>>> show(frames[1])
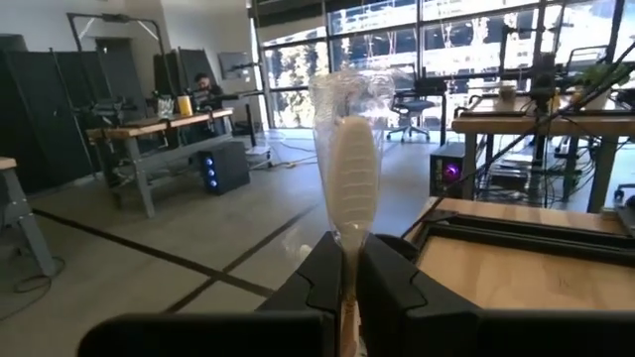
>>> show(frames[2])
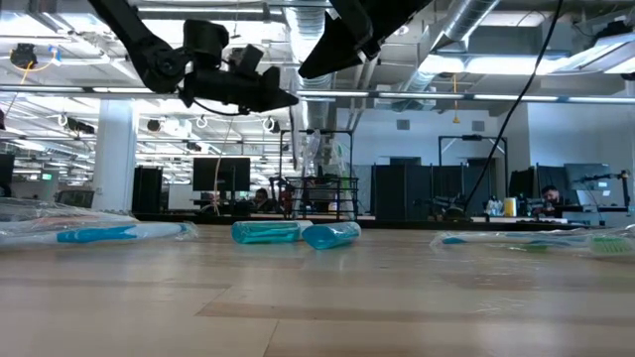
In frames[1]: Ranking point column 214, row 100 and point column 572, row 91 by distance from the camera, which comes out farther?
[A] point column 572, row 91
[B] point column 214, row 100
[B]
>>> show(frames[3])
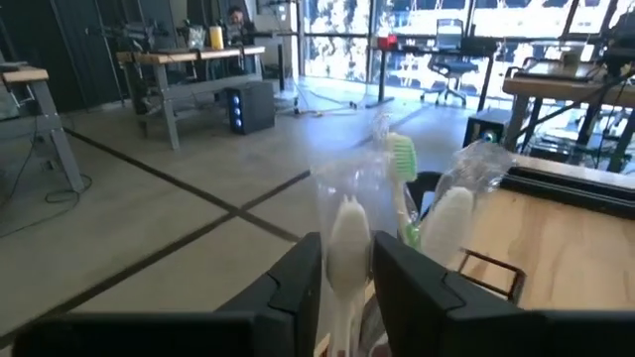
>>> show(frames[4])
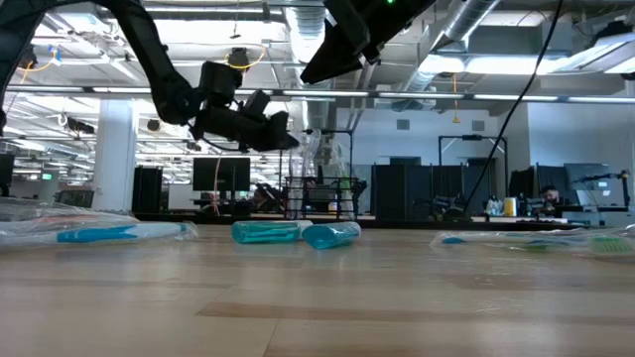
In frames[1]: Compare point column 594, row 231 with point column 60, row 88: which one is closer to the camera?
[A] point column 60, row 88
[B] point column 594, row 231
[B]
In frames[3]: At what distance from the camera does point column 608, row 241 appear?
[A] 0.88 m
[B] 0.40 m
[B]
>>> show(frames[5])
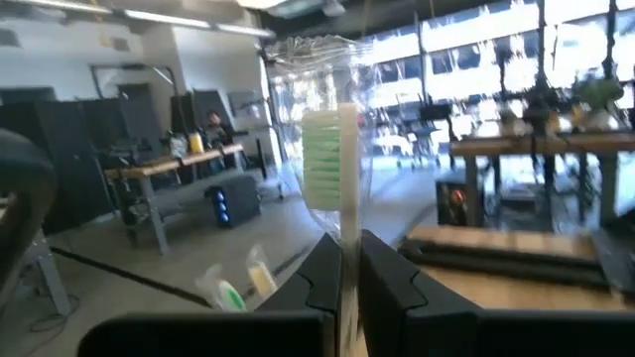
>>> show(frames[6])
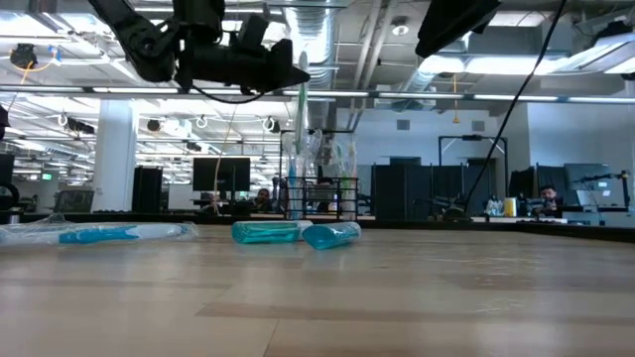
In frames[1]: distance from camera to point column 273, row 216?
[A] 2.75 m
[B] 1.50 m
[A]
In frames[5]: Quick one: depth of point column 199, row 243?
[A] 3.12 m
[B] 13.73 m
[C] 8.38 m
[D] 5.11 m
[A]
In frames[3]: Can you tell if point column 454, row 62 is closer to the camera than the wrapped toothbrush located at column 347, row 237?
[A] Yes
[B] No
[B]
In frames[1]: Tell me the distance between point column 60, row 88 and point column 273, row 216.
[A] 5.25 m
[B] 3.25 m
[B]
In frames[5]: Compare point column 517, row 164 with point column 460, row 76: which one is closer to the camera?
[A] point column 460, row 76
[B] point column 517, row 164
[B]
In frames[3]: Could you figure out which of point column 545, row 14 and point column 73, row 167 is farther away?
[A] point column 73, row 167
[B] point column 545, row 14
[B]
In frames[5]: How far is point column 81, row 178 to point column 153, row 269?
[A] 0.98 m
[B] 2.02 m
[B]
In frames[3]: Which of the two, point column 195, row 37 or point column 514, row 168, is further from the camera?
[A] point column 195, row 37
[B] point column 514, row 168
[A]
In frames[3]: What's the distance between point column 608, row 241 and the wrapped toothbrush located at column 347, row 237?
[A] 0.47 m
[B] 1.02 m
[A]
